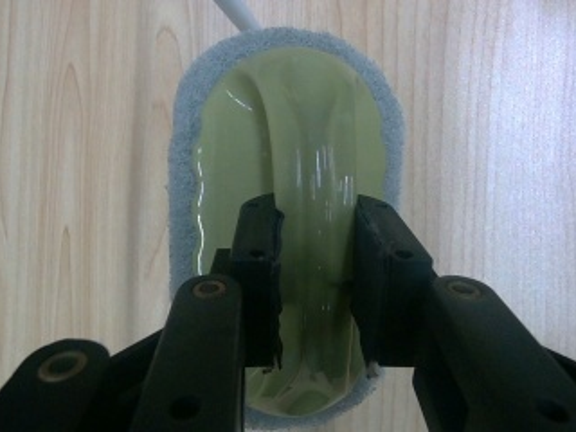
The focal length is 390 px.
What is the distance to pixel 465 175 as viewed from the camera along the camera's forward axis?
179 millimetres

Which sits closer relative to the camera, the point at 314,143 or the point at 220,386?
the point at 220,386

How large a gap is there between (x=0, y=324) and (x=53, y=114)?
0.455ft

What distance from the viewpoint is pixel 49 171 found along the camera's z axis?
9.19 inches

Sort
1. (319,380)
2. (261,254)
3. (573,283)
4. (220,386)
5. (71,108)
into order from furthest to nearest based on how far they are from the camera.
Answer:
(71,108), (573,283), (319,380), (261,254), (220,386)

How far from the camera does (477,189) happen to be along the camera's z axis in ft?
0.582

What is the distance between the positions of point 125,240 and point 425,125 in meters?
0.171

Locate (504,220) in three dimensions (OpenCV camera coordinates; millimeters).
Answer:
(96, 2, 175)

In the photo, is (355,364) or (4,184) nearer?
(355,364)

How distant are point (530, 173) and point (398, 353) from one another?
13.2 centimetres

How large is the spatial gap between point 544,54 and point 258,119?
0.140 meters

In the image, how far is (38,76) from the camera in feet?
0.770

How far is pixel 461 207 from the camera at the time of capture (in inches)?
7.06

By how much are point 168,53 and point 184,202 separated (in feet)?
0.407

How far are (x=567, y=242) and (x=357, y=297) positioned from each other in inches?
5.02

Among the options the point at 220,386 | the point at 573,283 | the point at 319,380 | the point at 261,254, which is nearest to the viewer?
the point at 220,386

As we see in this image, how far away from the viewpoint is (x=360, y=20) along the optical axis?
0.621 feet

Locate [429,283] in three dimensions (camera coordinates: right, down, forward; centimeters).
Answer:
(2.7, 1.3, 7.6)

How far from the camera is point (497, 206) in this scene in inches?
6.91

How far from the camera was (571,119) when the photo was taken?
0.168 m

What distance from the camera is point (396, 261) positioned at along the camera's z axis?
0.076 metres

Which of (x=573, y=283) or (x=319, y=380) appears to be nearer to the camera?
(x=319, y=380)

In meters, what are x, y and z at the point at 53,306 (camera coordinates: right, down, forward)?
(-0.144, 0.056, 0.234)
